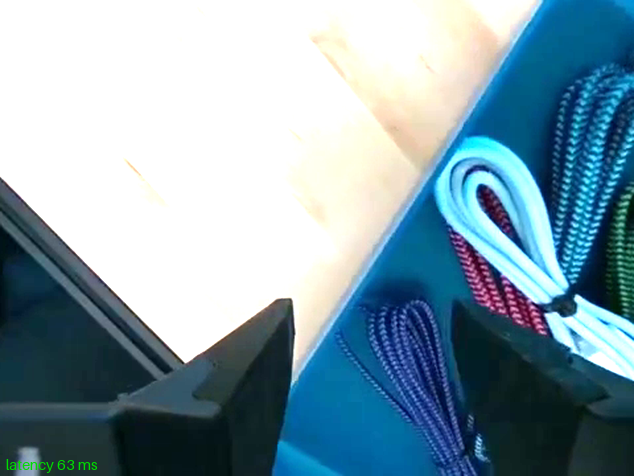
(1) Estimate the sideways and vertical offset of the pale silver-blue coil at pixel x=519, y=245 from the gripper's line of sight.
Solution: Right 5.1 cm; up 0.3 cm
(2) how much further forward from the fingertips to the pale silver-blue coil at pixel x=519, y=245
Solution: 4.1 cm
